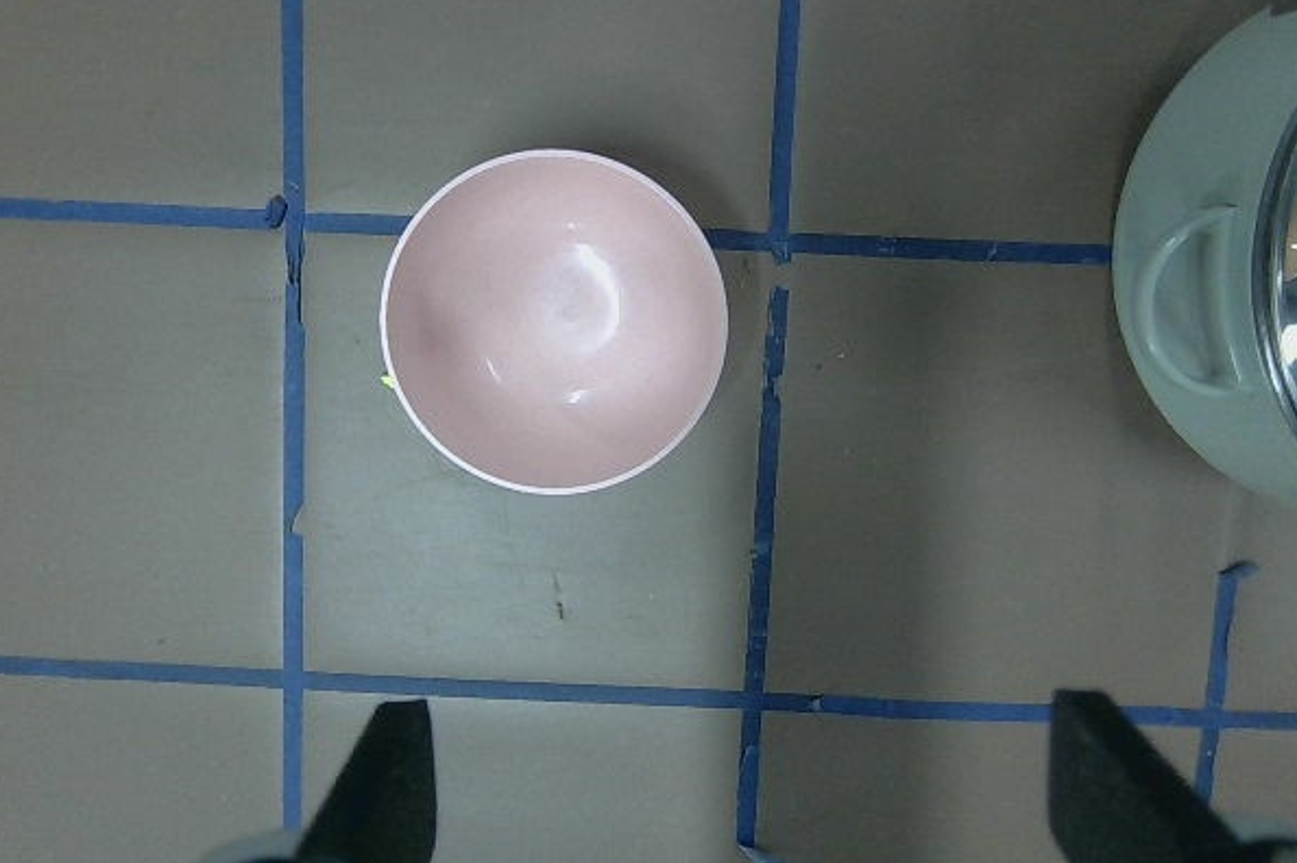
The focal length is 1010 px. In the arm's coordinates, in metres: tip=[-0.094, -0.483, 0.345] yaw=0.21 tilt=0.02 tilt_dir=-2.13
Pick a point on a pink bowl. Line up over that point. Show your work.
Pink bowl: at (554, 312)
Where the gripper would land: (691, 415)
Offset right in the image ≈ -0.066 m
Offset up in the image ≈ 0.042 m
Image right, in the arm's axes = (cos(yaw), sin(yaw)) = (cos(0.21), sin(0.21)) = (0.978, 0.208)
Image up, in the arm's axes = (-sin(yaw), cos(yaw)) = (-0.208, 0.978)
Move = offset right × image right + offset up × image up = -0.066 × (0.978, 0.208) + 0.042 × (-0.208, 0.978) = (-0.073, 0.027) m
Target = tip + move = (-0.094, -0.483) + (-0.073, 0.027) = (-0.167, -0.456) m
Length of the move = √((-0.073)² + 0.027²) = 0.078 m
Lined up already (within 0.02 m)? 0.078 ≥ 0.02, so no
